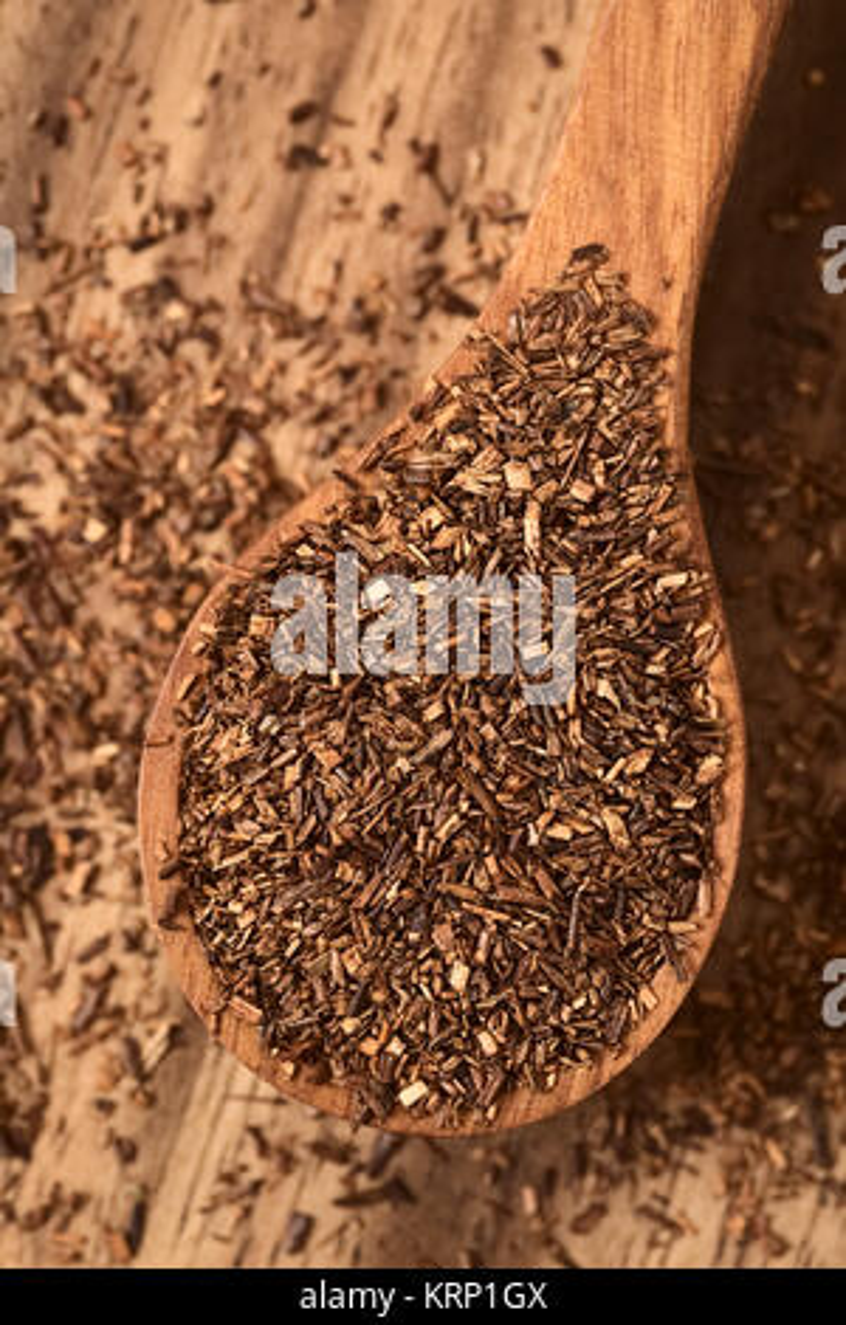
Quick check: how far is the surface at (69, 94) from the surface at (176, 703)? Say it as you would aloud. six centimetres
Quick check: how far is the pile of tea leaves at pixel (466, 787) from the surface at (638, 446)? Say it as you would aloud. three centimetres
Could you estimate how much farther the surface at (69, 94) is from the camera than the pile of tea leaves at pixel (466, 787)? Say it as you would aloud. three centimetres
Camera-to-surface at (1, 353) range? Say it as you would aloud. eighteen centimetres
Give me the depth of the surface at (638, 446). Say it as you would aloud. sixteen centimetres
